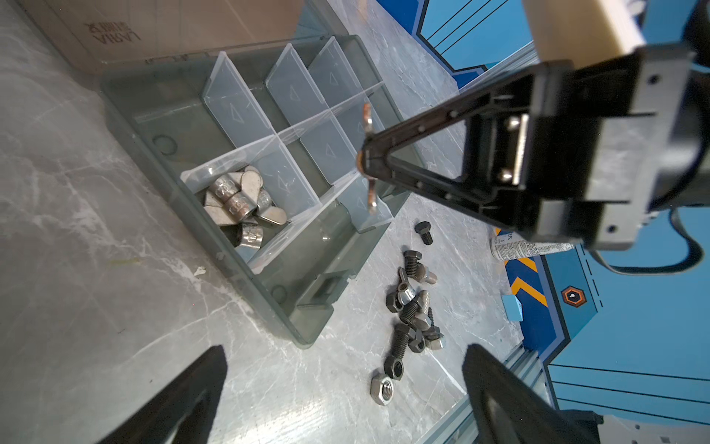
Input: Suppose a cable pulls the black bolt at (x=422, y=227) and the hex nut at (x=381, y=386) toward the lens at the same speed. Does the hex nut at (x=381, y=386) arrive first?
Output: yes
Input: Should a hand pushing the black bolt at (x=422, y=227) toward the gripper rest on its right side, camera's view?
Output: yes
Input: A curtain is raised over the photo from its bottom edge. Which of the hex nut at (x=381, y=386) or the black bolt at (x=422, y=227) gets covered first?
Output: the hex nut
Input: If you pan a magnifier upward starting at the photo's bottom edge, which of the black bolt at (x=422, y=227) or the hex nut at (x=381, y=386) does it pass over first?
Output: the hex nut
